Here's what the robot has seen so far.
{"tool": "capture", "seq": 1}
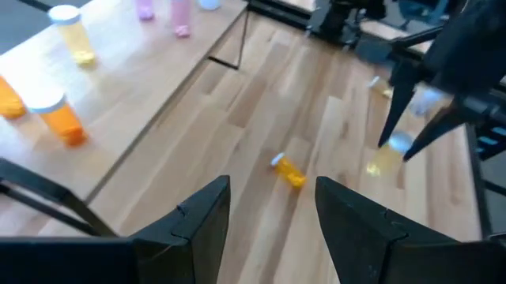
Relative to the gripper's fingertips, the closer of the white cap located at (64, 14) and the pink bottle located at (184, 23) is the white cap.
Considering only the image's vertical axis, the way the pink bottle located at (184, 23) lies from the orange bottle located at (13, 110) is up.
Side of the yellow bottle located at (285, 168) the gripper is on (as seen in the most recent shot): left
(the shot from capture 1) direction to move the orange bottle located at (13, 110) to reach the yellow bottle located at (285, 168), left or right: right
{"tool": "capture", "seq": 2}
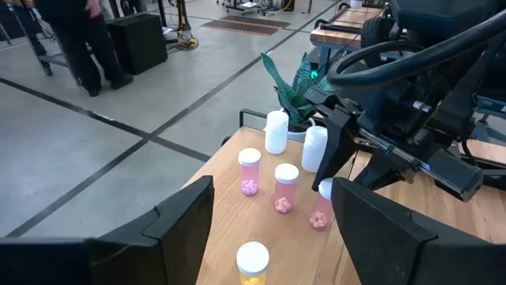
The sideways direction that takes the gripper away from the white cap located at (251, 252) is right.
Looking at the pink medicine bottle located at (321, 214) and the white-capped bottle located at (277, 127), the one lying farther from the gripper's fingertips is the white-capped bottle.
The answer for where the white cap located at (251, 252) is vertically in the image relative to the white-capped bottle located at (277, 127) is down.
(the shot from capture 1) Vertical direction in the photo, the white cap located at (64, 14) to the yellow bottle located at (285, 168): down.
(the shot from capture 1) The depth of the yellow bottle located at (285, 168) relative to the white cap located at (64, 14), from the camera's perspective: farther.
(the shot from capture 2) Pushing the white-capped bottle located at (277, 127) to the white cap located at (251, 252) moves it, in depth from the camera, closer
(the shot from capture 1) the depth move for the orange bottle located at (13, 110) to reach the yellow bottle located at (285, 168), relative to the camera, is farther
